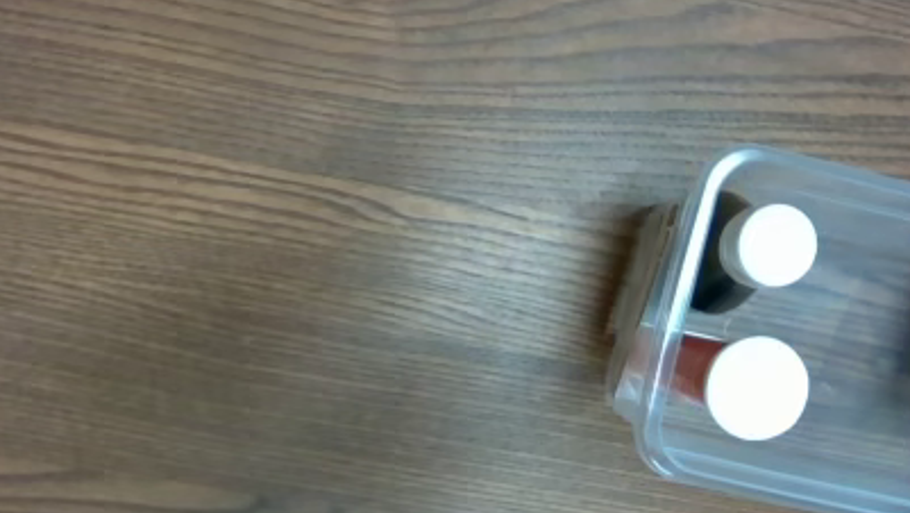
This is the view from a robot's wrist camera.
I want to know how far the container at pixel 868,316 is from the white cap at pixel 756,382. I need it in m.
0.192
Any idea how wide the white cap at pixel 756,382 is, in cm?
3.4
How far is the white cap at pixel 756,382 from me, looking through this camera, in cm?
24.3
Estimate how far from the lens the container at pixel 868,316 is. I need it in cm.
39.1
